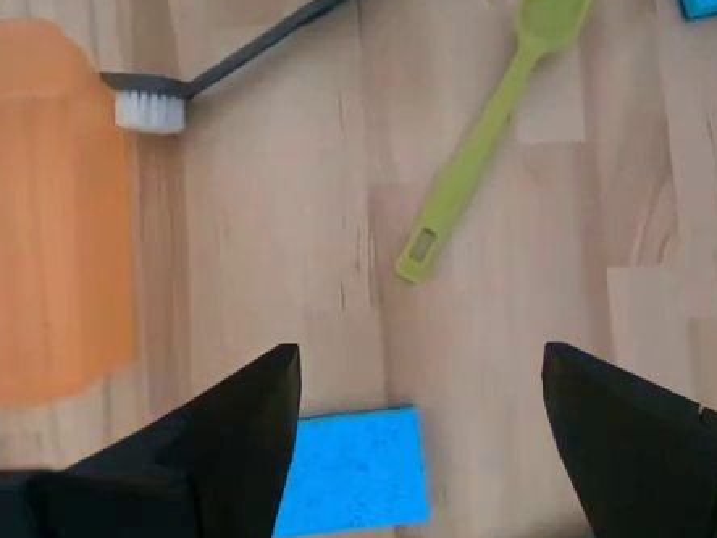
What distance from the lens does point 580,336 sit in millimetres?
306

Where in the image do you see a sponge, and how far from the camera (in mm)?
(341, 467), 290 mm

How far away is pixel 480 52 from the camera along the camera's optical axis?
318 millimetres

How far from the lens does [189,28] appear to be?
0.32m

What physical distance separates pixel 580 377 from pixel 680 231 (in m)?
0.27

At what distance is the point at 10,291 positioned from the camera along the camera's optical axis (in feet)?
1.04

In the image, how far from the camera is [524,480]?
0.30 meters

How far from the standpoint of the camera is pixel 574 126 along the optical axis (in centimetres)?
31.4

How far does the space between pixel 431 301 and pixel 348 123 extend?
0.12 meters

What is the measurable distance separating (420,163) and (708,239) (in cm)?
18.1

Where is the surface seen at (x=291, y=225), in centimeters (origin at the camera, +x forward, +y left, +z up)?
(31.5, 4.0, 2.6)

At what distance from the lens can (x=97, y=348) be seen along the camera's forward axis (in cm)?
31.3

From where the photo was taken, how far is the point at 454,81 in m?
0.32

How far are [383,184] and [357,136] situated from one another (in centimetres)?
3.3

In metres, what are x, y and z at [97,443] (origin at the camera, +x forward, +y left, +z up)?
(0.310, 0.153, -0.103)
